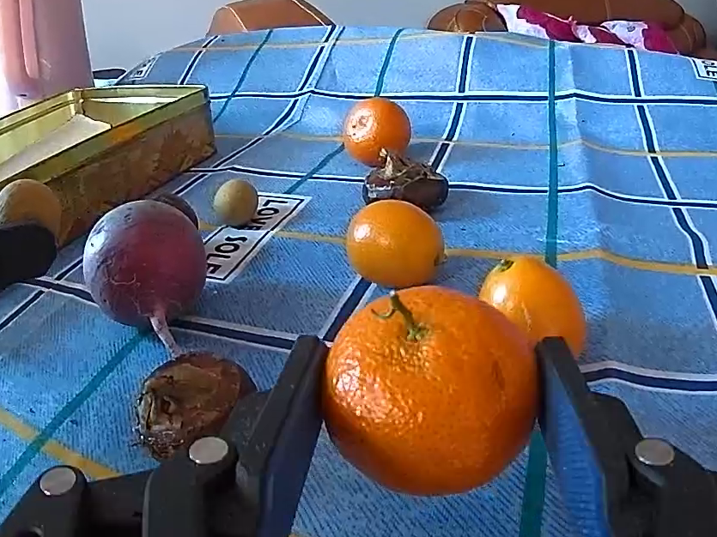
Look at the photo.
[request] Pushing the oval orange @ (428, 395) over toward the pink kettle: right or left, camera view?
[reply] Left
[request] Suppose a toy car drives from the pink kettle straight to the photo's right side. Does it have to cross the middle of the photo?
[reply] Yes
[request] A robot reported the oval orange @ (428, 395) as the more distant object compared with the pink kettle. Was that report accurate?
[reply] No
